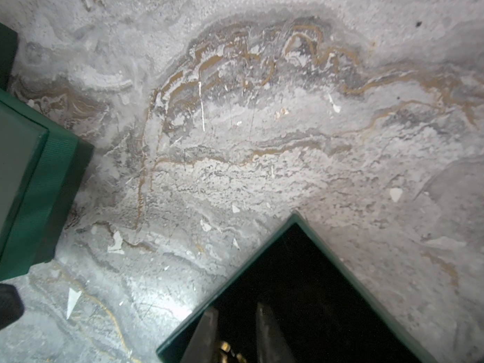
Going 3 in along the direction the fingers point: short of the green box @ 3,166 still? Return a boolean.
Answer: False
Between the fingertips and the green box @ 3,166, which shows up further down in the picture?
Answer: The fingertips
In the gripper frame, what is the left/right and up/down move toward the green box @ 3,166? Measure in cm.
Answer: Left 12.7 cm, then up 4.1 cm
